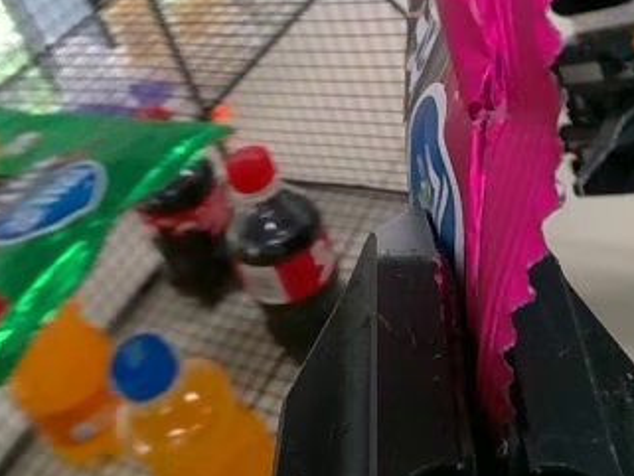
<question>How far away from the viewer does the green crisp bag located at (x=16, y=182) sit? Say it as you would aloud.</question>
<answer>thirty-five centimetres</answer>
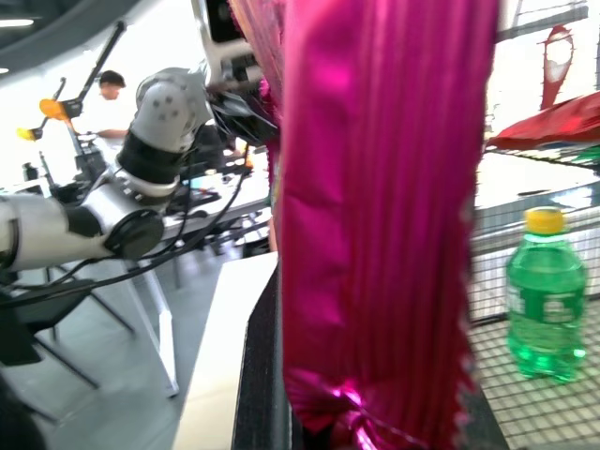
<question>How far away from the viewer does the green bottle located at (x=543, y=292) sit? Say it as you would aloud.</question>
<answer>thirty-three centimetres</answer>
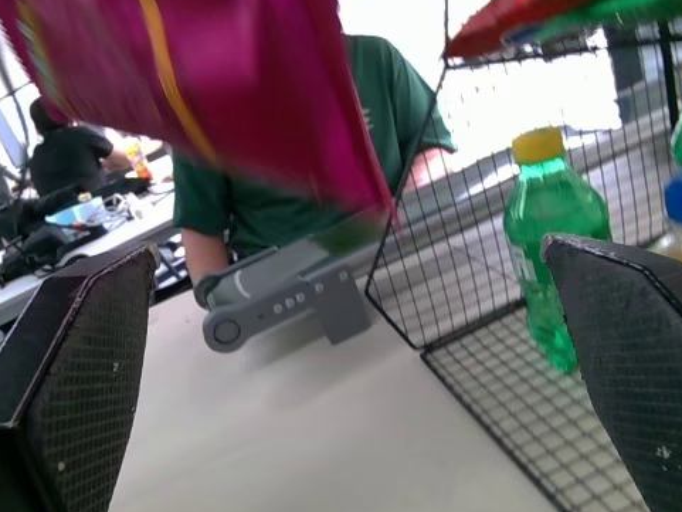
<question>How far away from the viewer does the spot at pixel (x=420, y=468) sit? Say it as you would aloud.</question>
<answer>thirty-six centimetres</answer>
